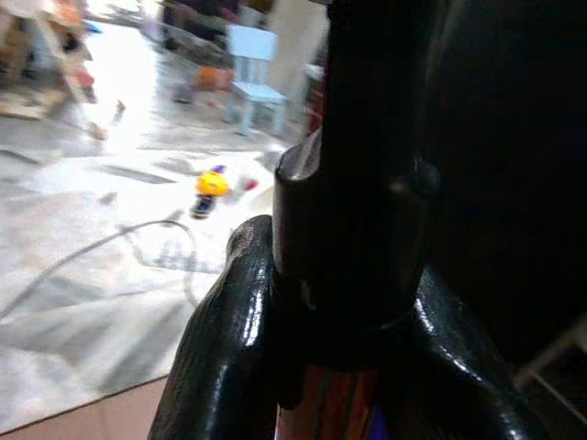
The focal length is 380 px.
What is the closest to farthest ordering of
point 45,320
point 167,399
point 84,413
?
point 167,399 → point 84,413 → point 45,320

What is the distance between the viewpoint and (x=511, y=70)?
0.870 meters

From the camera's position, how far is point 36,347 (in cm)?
95.8

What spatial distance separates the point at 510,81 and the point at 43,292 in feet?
4.517

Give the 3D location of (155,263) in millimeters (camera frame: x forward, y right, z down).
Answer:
(1306, -487, 160)

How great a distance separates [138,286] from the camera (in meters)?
1.204

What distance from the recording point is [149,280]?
4.041ft

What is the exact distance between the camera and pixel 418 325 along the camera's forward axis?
6.0cm

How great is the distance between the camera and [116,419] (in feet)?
2.864

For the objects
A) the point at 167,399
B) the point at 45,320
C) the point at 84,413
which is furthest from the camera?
the point at 45,320

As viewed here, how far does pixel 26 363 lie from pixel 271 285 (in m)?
1.135

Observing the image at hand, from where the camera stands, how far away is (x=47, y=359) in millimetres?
942

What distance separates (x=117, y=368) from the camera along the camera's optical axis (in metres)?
0.969

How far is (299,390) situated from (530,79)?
3.412ft

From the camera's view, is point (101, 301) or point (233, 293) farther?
point (101, 301)

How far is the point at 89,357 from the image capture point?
97.2 centimetres

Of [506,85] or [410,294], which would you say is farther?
[506,85]

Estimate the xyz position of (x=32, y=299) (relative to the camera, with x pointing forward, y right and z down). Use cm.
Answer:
(106.8, -75.0, 23.4)

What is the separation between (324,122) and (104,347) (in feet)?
3.731

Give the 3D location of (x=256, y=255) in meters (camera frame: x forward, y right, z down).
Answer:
(0.071, -0.007, 0.007)

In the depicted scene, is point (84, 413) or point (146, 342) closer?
point (84, 413)

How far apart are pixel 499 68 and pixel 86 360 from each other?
4.100 ft
